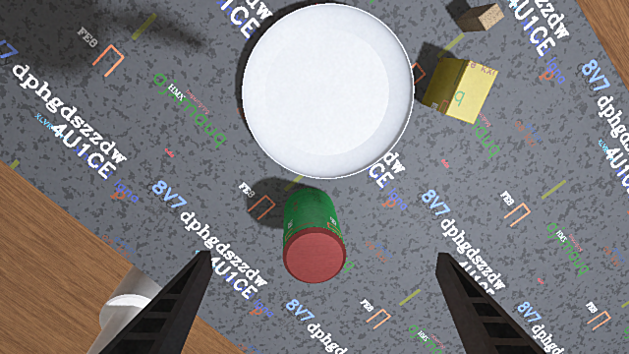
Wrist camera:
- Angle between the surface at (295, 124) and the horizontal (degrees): 0 deg
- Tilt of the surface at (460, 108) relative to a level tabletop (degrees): 0 deg
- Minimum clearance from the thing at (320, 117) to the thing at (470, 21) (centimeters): 7 centimetres
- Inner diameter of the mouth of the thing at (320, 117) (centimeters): 19 centimetres
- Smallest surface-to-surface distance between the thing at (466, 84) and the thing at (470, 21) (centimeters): 3 centimetres
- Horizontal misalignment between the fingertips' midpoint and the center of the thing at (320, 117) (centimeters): 4 centimetres
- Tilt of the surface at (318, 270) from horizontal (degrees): 0 deg
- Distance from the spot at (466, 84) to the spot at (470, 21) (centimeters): 8 centimetres
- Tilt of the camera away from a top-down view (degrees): 19 deg
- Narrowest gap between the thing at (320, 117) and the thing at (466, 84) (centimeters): 2 centimetres
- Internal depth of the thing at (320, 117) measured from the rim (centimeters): 2 centimetres
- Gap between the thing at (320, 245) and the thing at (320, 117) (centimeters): 2 centimetres
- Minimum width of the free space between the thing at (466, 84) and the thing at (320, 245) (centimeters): 16 centimetres
